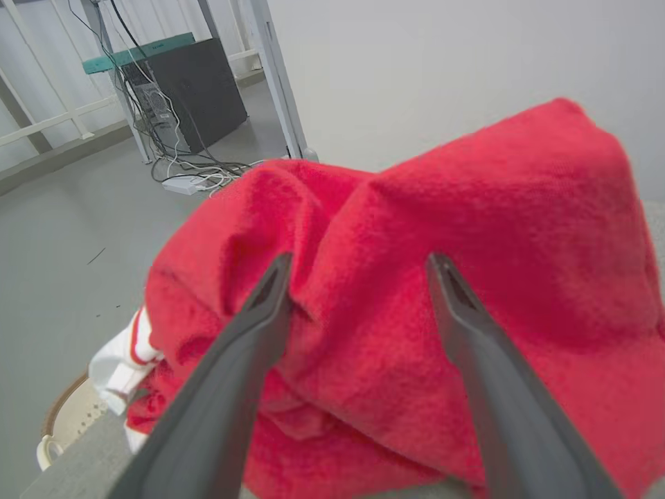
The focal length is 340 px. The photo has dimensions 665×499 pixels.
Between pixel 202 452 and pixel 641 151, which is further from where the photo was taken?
pixel 641 151

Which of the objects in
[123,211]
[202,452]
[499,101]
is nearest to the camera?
[202,452]

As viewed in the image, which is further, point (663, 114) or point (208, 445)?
point (663, 114)

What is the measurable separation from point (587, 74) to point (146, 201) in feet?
6.890

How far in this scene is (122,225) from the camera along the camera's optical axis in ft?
6.001

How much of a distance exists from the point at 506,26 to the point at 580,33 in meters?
0.101

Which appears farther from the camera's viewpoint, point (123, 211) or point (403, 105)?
point (123, 211)

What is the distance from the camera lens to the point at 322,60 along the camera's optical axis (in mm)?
699

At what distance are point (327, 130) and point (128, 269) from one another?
1116mm

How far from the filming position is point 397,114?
2.160 ft

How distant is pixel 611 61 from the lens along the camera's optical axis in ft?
1.299

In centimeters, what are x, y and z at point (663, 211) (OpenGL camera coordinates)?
(27.0, 3.0, -24.0)

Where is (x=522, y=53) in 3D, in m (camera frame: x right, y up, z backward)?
(0.281, 0.292, -0.459)

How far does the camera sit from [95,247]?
1731 mm

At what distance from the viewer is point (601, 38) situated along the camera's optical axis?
38.9 centimetres

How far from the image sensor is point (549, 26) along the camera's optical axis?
0.419 m

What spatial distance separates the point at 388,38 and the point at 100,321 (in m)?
1.258

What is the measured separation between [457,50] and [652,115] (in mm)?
298

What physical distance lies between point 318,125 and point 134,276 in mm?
1045

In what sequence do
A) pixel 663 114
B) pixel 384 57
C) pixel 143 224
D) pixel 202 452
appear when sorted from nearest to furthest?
pixel 202 452
pixel 663 114
pixel 384 57
pixel 143 224

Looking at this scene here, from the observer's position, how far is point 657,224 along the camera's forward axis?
22.9 cm

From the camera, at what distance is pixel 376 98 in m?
0.668

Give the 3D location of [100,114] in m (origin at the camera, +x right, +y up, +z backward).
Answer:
(-1.472, 0.864, -2.263)
